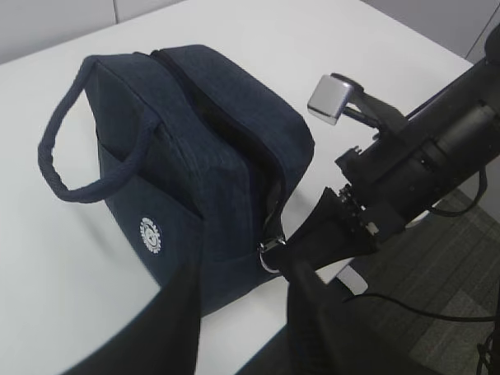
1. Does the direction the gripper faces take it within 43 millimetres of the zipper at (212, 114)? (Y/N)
Y
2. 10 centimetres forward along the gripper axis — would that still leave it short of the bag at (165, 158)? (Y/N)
Y
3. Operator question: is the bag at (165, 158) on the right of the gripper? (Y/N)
N
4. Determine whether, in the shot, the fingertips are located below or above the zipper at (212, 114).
below
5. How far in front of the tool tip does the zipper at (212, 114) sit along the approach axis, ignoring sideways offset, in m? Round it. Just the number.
0.21
